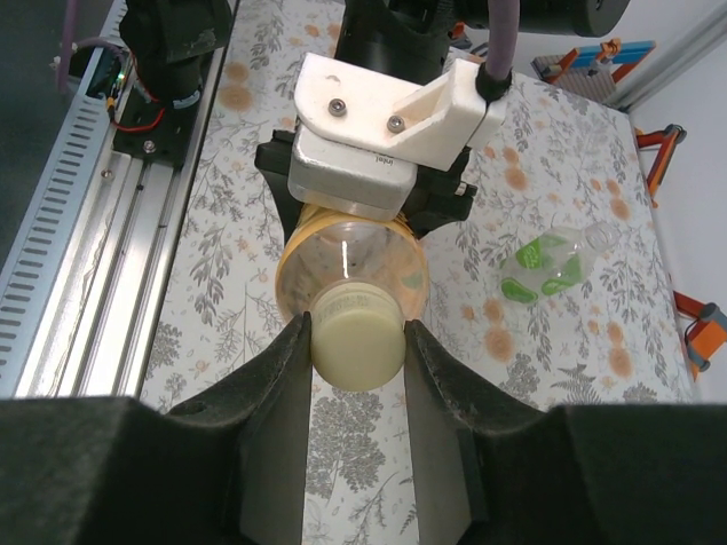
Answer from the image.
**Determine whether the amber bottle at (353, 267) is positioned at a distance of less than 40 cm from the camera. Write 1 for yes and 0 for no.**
1

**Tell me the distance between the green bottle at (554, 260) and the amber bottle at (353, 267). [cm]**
37.9

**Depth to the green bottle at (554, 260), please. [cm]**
48.1

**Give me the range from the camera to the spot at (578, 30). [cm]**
17.3

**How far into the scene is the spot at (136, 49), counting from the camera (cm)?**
41.9

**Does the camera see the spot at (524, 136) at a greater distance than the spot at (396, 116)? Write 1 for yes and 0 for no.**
1

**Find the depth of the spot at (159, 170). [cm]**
47.7

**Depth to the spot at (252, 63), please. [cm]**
57.1

